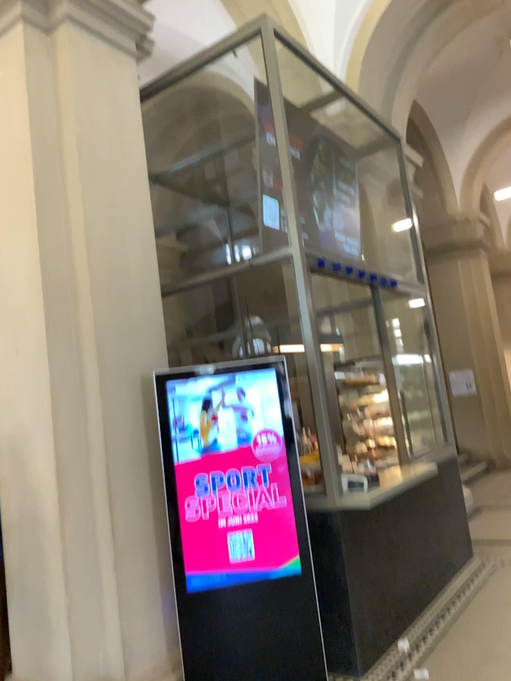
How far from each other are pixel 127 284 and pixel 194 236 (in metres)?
1.19

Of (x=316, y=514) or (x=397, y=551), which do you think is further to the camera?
(x=397, y=551)

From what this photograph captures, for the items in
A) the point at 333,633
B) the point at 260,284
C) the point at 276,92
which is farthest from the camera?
the point at 260,284

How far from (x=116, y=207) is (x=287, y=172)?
114cm

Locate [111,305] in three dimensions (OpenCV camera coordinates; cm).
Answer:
(-81, -19, 324)

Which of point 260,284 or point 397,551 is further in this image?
point 260,284

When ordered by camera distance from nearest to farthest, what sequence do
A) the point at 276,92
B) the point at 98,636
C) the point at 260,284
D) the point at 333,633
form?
1. the point at 98,636
2. the point at 333,633
3. the point at 276,92
4. the point at 260,284

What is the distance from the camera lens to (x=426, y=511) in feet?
14.5

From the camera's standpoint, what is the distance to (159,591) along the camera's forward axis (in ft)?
10.1

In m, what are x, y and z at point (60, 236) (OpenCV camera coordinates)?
(-1.10, -0.59, 3.25)

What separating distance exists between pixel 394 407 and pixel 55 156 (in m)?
2.97

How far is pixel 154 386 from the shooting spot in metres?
3.34

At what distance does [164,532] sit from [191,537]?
0.20 meters

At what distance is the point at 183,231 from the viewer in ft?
14.7

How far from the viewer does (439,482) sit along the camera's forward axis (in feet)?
15.5

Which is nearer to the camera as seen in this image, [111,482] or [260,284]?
[111,482]

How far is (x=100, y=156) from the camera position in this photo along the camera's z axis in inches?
134

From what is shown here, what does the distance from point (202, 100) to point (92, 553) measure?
3.45 meters

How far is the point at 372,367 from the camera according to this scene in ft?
14.3

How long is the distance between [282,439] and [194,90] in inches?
116

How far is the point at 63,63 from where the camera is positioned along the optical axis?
3401mm

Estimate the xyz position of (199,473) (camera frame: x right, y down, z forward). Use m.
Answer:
(-0.30, 0.72, 3.12)

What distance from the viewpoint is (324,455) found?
11.8ft
